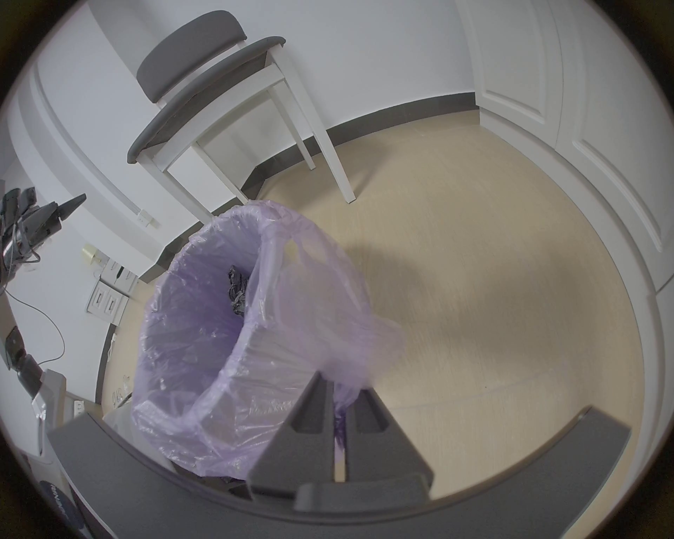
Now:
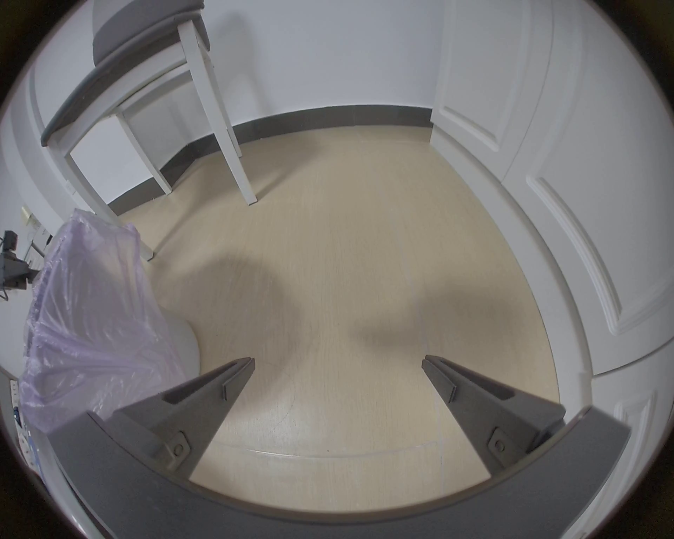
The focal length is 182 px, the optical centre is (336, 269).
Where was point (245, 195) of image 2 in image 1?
[345, 194]
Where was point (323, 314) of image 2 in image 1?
[456, 275]
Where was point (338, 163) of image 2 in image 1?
[413, 157]
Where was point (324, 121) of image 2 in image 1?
[379, 123]
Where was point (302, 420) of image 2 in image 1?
[460, 366]
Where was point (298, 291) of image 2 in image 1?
[428, 261]
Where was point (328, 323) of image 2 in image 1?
[462, 281]
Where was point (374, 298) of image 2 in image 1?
[491, 256]
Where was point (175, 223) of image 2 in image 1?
hidden
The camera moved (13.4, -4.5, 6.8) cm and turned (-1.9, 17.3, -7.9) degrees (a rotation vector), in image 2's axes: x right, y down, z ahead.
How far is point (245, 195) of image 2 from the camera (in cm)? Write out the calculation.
Same point in image 1: (345, 194)
Lens distortion: too large to triangulate
Depth ≈ 39.6 cm
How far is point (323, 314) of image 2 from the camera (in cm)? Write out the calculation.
Same point in image 1: (456, 275)
Lens distortion: too large to triangulate
Depth ≈ 26.7 cm
